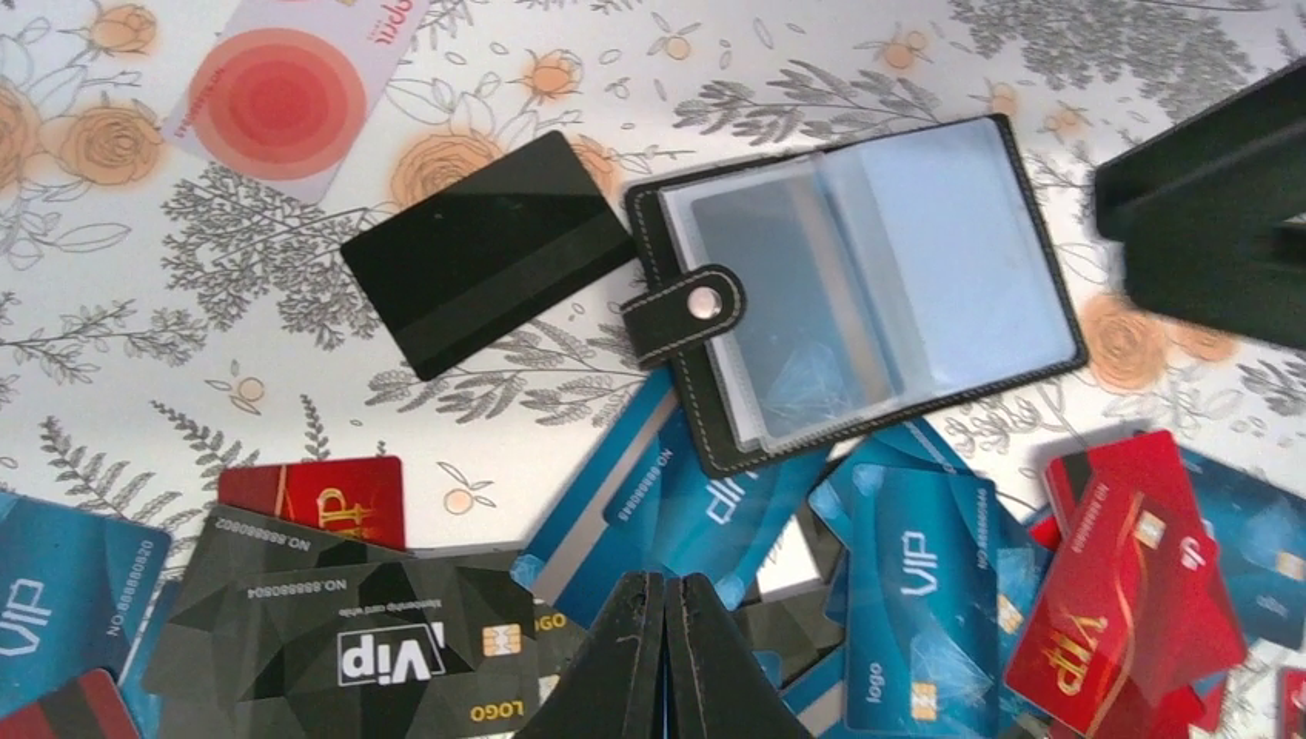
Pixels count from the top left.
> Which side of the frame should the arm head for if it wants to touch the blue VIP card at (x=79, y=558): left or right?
left
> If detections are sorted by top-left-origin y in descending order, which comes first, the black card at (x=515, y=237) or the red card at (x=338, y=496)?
the red card
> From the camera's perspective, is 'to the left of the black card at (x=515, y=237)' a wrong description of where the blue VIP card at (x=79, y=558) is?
no
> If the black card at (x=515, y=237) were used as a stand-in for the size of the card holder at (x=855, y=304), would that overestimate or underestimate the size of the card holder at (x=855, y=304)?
underestimate
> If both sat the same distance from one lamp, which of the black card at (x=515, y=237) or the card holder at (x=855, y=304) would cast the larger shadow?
the card holder
